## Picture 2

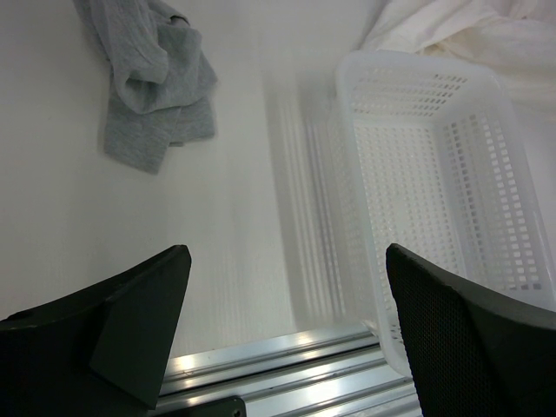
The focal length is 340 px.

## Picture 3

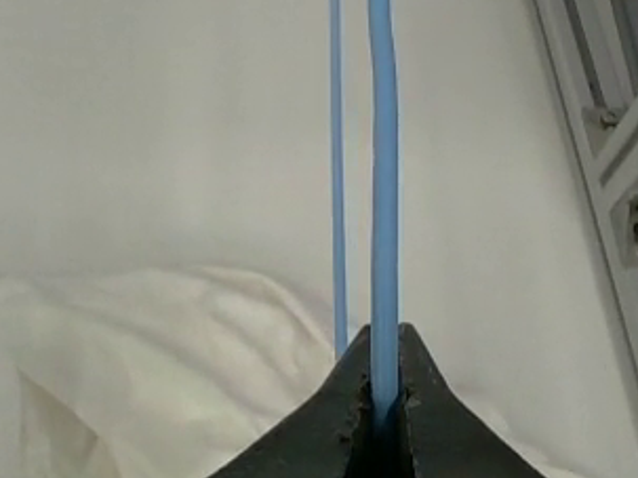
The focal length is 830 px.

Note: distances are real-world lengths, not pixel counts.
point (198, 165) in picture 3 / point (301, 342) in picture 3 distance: 6.3 inches
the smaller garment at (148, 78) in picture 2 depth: 11.8 inches
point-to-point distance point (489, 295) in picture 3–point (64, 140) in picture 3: 12.6 inches
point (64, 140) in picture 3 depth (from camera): 23.8 inches
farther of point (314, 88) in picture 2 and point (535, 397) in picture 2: point (314, 88) in picture 2
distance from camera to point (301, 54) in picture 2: 18.7 inches
